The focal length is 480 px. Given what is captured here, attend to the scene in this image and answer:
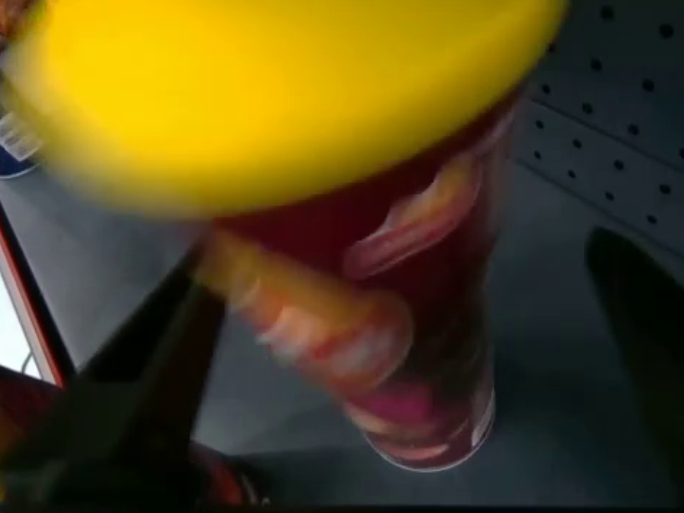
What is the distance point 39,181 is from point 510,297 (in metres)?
0.352

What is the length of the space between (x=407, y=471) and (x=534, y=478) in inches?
1.96

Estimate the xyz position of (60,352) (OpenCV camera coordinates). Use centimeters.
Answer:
(-16.2, 5.6, 28.5)

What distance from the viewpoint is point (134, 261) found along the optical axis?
301 millimetres

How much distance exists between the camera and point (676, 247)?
22.5 cm

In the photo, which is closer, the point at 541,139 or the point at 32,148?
the point at 541,139

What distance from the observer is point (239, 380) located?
0.237 meters

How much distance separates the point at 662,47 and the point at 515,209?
0.105 meters

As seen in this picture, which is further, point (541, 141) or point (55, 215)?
point (55, 215)

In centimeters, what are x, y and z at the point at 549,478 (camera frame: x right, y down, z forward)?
(8.1, 8.7, 18.1)

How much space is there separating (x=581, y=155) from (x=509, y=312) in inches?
3.72

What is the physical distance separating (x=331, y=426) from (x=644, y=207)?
0.187 meters

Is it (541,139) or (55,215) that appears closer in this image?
(541,139)

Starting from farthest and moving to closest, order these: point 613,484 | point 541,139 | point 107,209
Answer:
point 107,209 → point 541,139 → point 613,484

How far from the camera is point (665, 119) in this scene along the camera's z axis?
19.5cm

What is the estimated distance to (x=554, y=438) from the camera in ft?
0.621

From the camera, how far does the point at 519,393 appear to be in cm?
20.4

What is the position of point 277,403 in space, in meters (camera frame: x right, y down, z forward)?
(-0.030, 0.069, 0.225)

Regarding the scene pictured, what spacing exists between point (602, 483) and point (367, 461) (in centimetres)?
9.3

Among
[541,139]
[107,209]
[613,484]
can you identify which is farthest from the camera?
[107,209]

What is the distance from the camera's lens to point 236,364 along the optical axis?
0.796 feet

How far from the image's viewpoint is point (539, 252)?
0.242m

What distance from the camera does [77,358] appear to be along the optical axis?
0.897 ft
